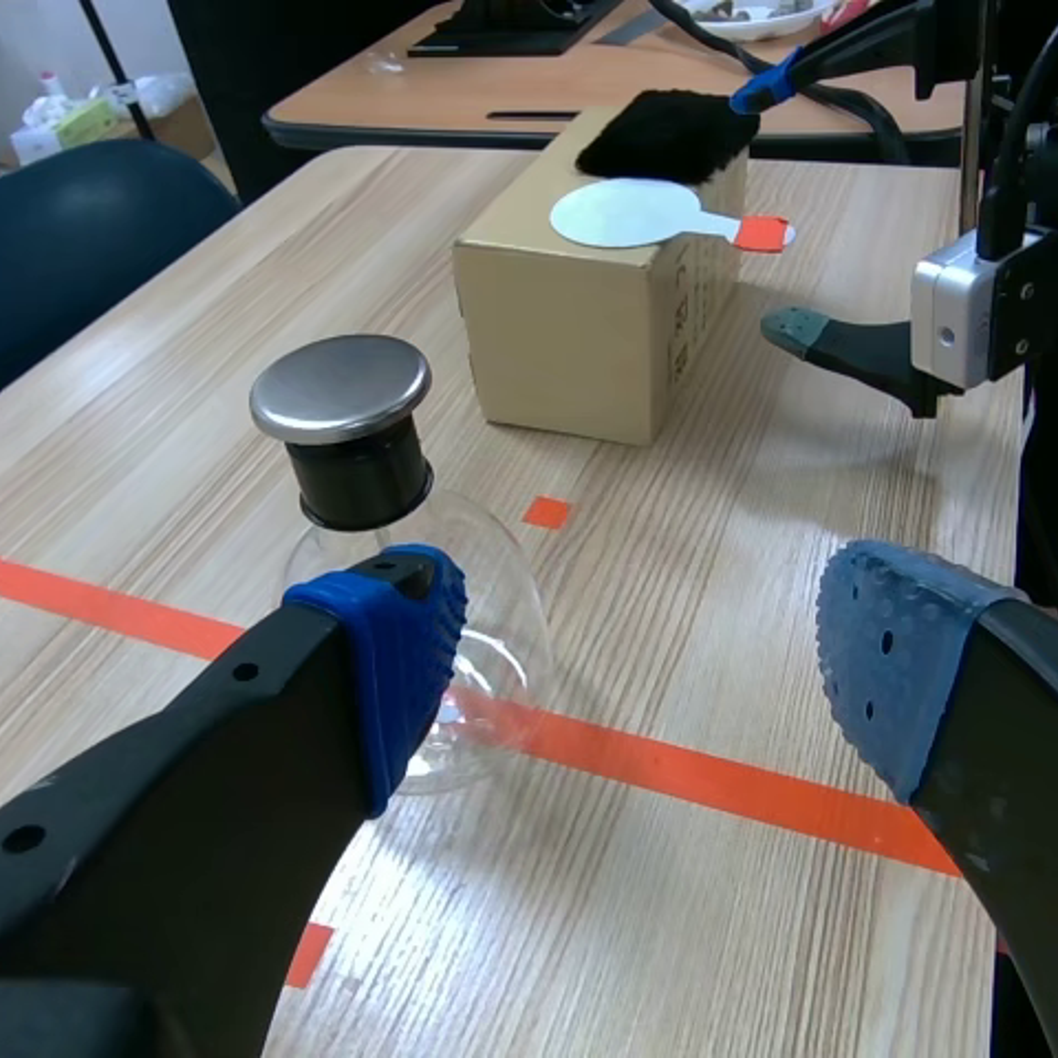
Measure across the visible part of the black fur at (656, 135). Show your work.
Physical size ≈ 7.5 cm
Endpoints: (602, 131), (747, 142)
Size in the image = √((747 - 602)² + (142 - 131)²) = 145 px
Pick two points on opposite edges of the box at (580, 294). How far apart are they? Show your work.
Physical size ≈ 13.0 cm
Endpoints: (489, 205), (677, 389)
Size in the image = √((677 - 489)² + (389 - 205)²) = 263 px
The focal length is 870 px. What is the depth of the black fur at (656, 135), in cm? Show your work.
Depth = focal length × physical size / size in the image = 870 × 7.5 / 145 = 45.0 cm
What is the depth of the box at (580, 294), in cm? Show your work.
Depth = focal length × physical size / size in the image = 870 × 13.0 / 263 = 43.0 cm
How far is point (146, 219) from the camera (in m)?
0.670
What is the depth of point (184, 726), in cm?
8.4
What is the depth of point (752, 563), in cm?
38.2
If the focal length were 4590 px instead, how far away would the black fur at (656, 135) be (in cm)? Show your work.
Depth = focal length × physical size / size in the image = 4590 × 7.5 / 145 = 237.4 cm
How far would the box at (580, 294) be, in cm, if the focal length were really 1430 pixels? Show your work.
Depth = focal length × physical size / size in the image = 1430 × 13.0 / 263 = 70.7 cm
